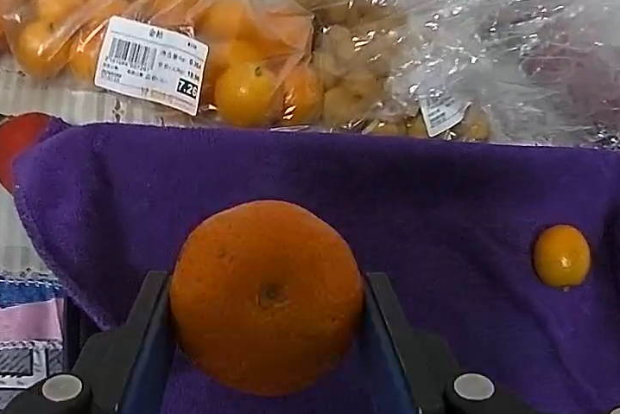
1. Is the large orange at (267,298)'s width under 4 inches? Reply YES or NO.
YES.
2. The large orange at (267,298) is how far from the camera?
Approx. 4.0 inches.
